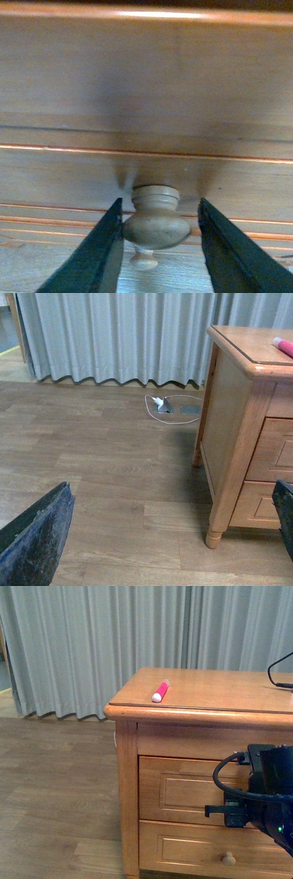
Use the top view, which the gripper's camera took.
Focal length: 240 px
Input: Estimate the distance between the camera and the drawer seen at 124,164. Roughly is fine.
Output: 8 centimetres
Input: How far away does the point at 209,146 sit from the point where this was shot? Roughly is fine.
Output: 7 centimetres
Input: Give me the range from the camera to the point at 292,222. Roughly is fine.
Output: 12 centimetres
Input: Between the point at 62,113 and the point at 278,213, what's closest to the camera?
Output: the point at 62,113
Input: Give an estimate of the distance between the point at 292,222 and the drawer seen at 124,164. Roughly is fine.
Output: 9 centimetres
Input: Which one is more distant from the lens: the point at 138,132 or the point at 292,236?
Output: the point at 292,236
